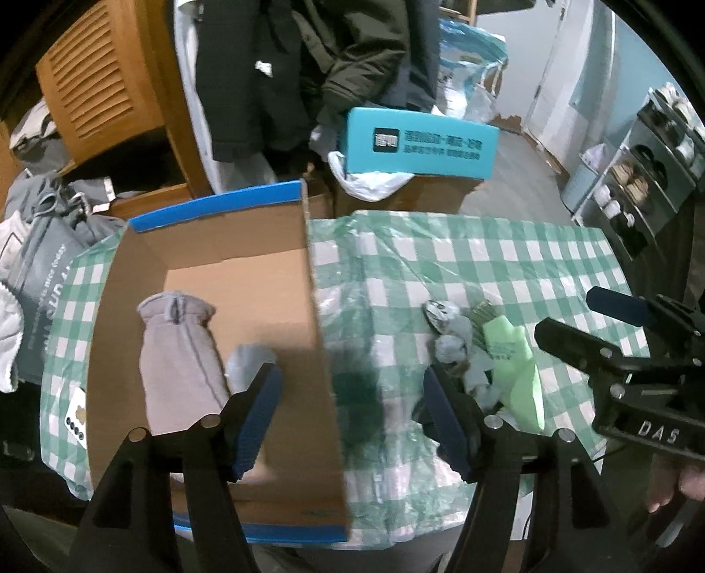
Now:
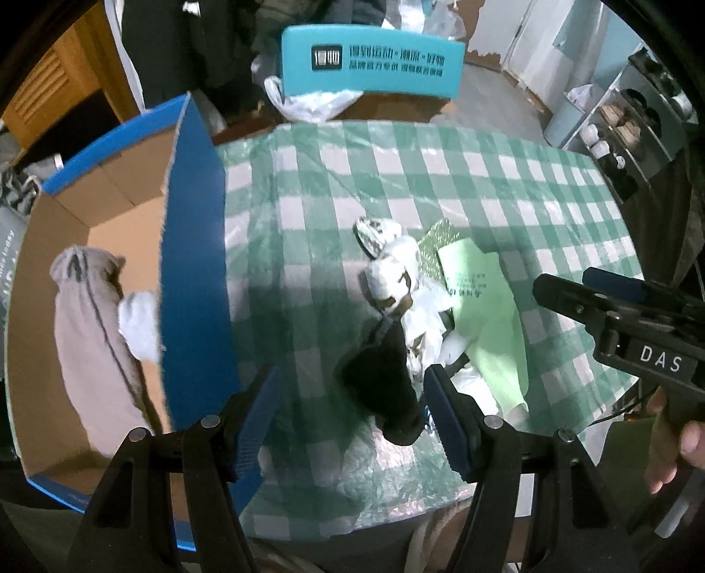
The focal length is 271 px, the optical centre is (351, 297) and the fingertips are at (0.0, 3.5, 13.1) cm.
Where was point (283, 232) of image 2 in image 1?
[371, 308]
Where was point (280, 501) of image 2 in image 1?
[357, 515]
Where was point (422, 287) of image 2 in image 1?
[473, 354]
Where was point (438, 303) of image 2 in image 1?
[483, 366]
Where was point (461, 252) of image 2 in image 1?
[498, 326]
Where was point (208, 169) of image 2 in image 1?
[308, 245]
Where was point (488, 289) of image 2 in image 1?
[516, 354]
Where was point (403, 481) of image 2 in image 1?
[454, 496]
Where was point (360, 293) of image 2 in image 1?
[428, 358]
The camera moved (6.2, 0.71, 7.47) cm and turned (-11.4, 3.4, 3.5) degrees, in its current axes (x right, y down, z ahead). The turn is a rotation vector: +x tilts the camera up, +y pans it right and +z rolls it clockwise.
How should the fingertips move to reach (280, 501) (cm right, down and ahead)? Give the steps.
Same point in image 1: (357, 515)
Lens distortion: too large to triangulate
Depth by eye ~ 16.5 cm
Right of the camera ~ -5.6 cm
Down from the camera ~ 16.3 cm
Offset = (right, down, depth) - fingertips = (-5.6, 16.3, 16.5) - (0.0, 3.5, 13.1) = (-5.6, 12.8, 3.4) cm
If I closed now, would that point be between the fingertips? no
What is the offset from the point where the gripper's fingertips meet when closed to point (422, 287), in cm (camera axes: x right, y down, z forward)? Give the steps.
Same point in image 1: (473, 354)
Lens distortion: too large to triangulate
Depth by eye ~ 19.3 cm
Right of the camera = (x - centre x) * depth / focal length = (422 - 351) * 19.3 / 271 = 5.1 cm
Down from the camera = (y - centre y) * depth / focal length = (287 - 297) * 19.3 / 271 = -0.7 cm
Offset = (right, down, depth) - fingertips = (5.1, -0.7, 19.3) - (0.0, 3.5, 13.1) = (5.1, -4.2, 6.2) cm
If I closed now, would that point be between the fingertips? no
